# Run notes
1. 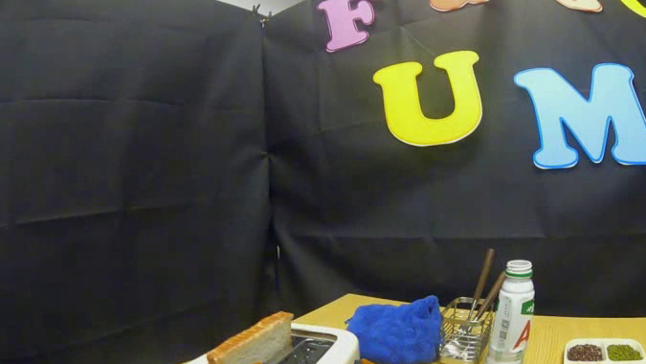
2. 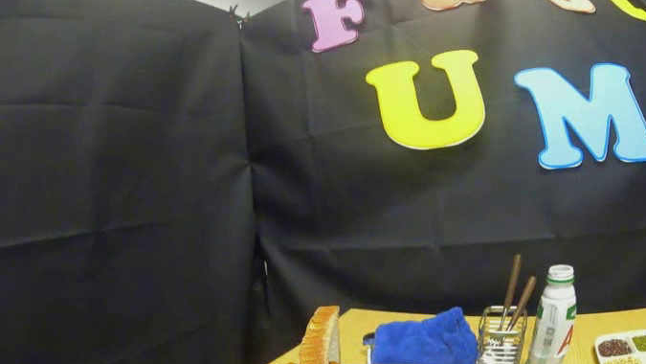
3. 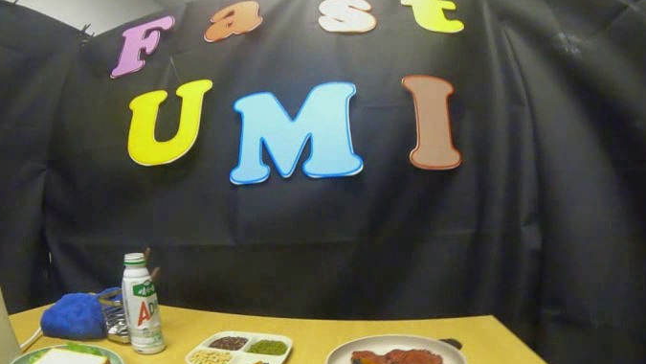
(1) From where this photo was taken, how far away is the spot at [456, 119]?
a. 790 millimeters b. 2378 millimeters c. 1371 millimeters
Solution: a
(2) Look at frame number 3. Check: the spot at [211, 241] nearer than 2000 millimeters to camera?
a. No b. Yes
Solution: b
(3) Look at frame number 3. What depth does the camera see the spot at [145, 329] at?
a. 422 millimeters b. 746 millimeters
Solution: a
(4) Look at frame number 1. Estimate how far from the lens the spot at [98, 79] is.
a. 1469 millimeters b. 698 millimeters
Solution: b
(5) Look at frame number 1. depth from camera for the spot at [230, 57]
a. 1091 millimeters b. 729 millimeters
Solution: a
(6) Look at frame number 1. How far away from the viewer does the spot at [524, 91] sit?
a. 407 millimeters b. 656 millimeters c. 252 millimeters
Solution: b
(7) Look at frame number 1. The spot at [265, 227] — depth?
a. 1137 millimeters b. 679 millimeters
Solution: a
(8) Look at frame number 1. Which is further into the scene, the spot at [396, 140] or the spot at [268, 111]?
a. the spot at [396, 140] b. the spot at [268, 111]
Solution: b
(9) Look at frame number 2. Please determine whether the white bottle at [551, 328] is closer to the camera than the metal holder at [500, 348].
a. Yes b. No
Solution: a
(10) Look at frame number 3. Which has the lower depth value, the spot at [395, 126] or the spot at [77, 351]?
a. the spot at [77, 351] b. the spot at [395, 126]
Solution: a
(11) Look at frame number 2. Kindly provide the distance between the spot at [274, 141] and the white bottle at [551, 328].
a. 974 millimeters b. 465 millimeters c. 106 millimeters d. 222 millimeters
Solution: a
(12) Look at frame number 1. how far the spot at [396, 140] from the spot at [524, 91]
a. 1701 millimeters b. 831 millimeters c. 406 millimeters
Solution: c
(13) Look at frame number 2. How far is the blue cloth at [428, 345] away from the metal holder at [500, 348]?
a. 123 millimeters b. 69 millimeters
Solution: a
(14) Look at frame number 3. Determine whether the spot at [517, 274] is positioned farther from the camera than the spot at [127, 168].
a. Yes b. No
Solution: b
